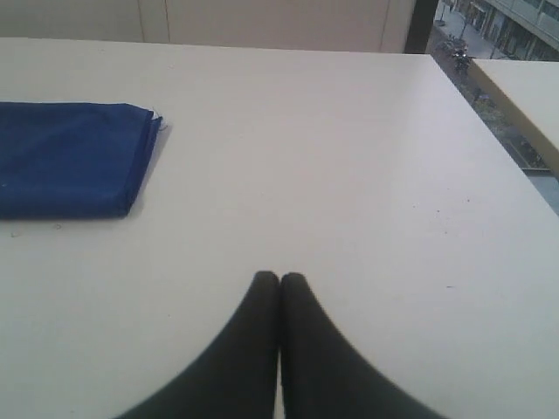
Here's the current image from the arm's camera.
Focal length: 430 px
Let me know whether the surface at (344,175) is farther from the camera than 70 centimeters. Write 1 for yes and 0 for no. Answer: 0
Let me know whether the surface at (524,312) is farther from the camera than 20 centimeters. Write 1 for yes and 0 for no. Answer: 1
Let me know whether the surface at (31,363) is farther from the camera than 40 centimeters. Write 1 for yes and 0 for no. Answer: 0
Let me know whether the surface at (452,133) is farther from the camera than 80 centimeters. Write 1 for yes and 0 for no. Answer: 0
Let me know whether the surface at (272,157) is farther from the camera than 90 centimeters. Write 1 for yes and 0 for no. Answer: 0
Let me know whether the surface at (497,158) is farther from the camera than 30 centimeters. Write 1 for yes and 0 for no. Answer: 1
